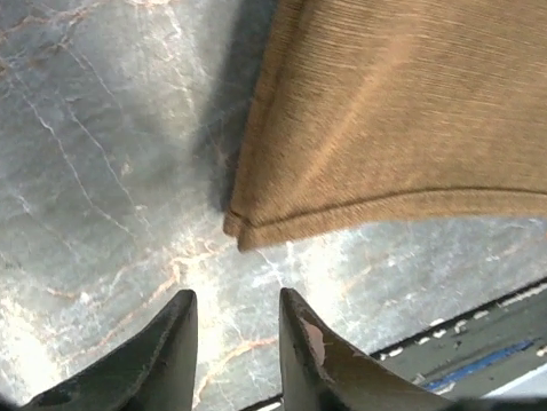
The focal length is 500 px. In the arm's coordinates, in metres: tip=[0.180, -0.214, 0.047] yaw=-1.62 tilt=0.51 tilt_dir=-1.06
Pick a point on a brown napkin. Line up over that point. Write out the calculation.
Brown napkin: at (472, 80)
Where the gripper would land: (192, 236)
Error right in the picture: about 0.112 m
Error up in the picture: about 0.042 m
Picture right, in the arm's axes = (cos(yaw), sin(yaw)) = (cos(-1.62), sin(-1.62)) = (-0.049, -0.999)
Picture up, in the arm's axes = (-sin(yaw), cos(yaw)) = (0.999, -0.049)
Move = error right * picture right + error up * picture up = 0.112 * (-0.049, -0.999) + 0.042 * (0.999, -0.049) = (0.036, -0.114) m
Target = tip + move = (0.180, -0.214) + (0.036, -0.114) = (0.216, -0.328) m
Length of the move = sqrt(0.036^2 + (-0.114)^2) = 0.120 m
Already lined up (within 0.02 m)? 0.120 >= 0.02, so no
